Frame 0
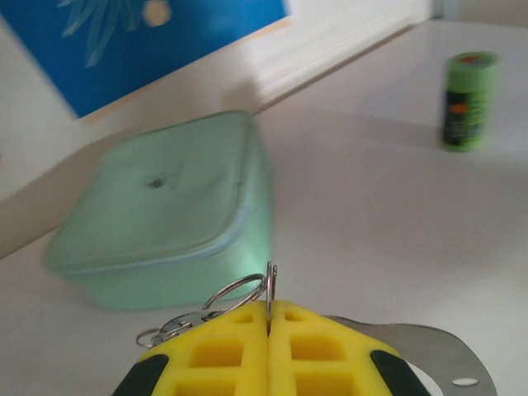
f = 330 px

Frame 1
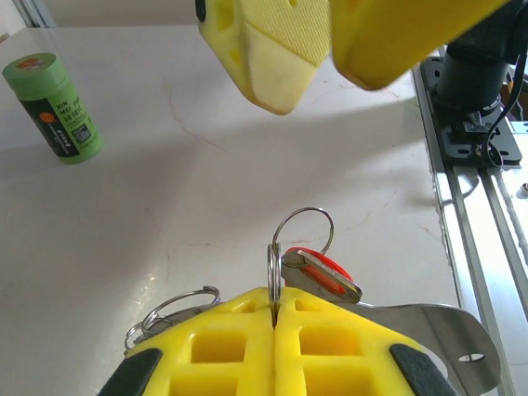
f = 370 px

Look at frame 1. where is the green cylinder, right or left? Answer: Left.
